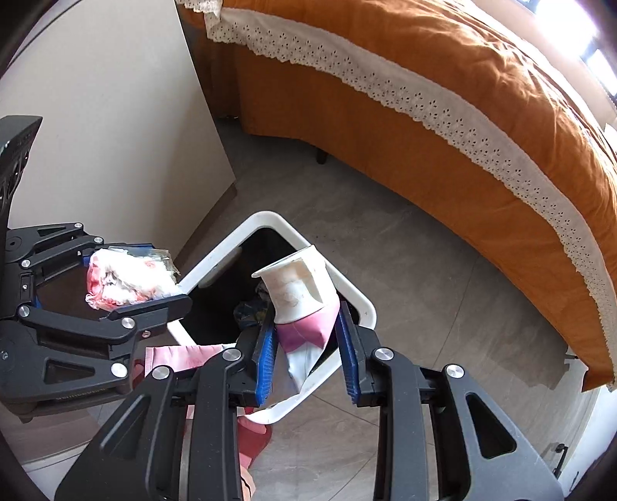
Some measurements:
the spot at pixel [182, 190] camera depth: 39.7 cm
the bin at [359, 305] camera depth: 27.4 cm
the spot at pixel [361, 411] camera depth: 48.5 cm
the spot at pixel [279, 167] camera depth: 66.2 cm
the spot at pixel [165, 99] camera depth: 23.4 cm
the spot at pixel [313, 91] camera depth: 35.6 cm
